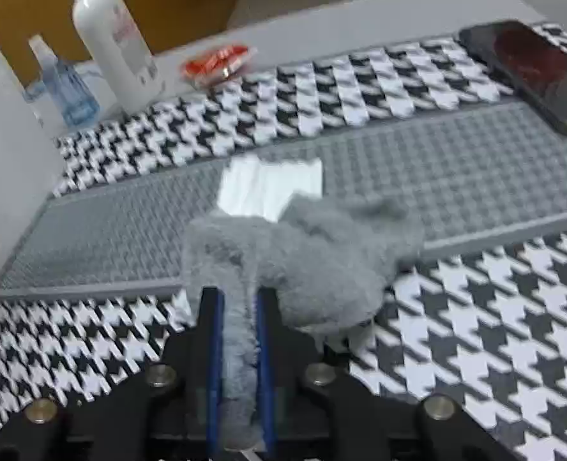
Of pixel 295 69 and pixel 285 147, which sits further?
pixel 295 69

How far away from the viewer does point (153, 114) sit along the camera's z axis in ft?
1.26

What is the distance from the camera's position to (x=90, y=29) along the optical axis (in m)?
0.31

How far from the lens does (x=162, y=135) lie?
34.8cm

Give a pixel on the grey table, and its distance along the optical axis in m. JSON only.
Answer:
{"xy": [397, 13], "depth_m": 0.388}

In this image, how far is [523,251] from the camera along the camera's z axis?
0.576ft

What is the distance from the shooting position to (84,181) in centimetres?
33.8

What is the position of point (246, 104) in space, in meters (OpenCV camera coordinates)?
(-0.032, -0.113, 0.339)

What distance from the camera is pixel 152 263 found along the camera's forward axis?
242 mm

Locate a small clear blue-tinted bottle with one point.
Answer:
(62, 83)

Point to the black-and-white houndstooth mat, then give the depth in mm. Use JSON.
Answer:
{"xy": [525, 326], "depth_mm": 152}

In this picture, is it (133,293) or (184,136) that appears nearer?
(133,293)

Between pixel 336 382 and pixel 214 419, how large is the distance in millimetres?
27

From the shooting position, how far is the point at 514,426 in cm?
12.7

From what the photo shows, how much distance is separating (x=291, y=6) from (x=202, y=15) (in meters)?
0.82

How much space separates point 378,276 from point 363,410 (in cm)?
11.2

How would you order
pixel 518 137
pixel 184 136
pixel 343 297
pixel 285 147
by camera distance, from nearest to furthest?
pixel 343 297 → pixel 518 137 → pixel 285 147 → pixel 184 136

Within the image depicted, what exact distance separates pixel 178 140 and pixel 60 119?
10.86 inches

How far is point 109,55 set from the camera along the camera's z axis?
1.105 ft

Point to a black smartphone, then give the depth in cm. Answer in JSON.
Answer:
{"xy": [541, 77], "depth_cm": 23.6}

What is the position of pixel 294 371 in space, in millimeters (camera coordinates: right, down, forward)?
(3, 32, 85)
